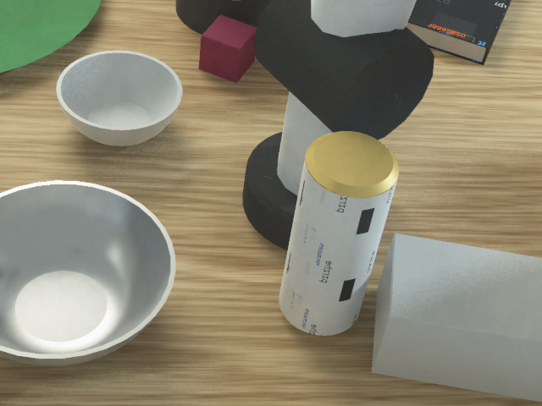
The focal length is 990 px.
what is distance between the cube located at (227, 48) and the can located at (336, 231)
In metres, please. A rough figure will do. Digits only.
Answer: 0.27
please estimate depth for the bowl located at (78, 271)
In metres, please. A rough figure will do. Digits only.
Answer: 0.64
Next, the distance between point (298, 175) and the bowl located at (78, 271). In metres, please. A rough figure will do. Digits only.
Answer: 0.16
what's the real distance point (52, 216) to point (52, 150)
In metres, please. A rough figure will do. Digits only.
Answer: 0.09
